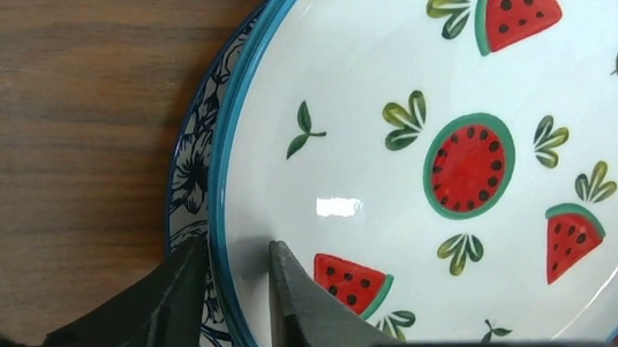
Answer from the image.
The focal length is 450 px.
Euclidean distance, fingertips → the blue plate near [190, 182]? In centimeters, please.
about 2.9 cm

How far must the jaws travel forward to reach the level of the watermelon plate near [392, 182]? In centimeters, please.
about 2.5 cm

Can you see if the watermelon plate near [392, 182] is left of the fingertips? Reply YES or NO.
NO

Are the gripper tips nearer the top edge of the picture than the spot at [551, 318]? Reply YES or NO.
YES

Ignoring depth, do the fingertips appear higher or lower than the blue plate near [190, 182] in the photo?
lower

